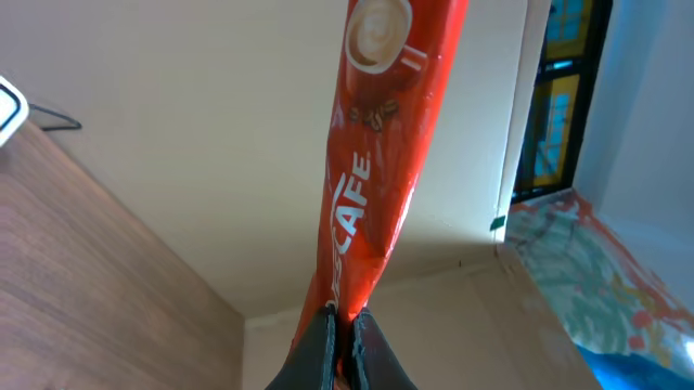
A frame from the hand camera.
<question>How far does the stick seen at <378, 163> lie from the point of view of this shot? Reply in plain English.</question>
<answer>The depth of the stick seen at <378, 163> is 8.8 centimetres.</answer>
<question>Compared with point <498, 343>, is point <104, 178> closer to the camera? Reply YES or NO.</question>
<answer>YES</answer>
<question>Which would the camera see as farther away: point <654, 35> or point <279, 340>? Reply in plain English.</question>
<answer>Between point <654, 35> and point <279, 340>, the more distant from the lens is point <654, 35>.</answer>
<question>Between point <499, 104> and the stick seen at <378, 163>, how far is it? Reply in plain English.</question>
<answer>The distance from the stick seen at <378, 163> to point <499, 104> is 61.7 centimetres.</answer>
